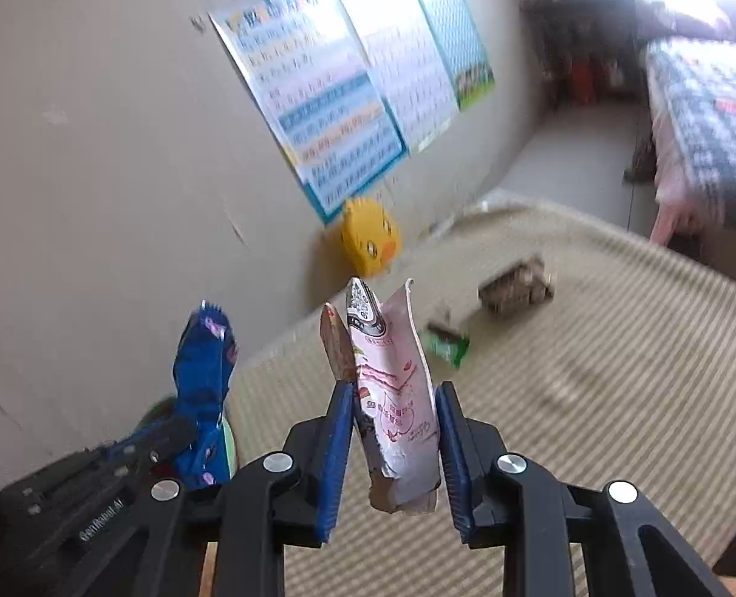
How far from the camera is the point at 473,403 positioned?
0.323 m

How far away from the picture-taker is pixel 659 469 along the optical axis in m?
0.195

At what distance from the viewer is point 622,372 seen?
270mm

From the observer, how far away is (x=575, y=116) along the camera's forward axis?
182.4cm

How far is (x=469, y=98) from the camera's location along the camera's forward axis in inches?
50.82

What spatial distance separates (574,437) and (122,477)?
30.4cm

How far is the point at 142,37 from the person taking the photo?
480 mm

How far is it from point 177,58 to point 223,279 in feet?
1.538

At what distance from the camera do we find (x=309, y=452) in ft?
0.273

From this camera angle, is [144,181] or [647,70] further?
[647,70]

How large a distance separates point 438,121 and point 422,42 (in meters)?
0.297

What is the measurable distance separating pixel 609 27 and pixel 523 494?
2779 mm

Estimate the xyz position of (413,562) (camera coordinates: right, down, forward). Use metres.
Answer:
(0.032, 0.204, 0.235)

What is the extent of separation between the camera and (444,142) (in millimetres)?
1202

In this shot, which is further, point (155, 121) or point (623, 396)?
point (155, 121)

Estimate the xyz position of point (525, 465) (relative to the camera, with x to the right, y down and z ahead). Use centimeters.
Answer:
(3.4, 3.6, 7.0)
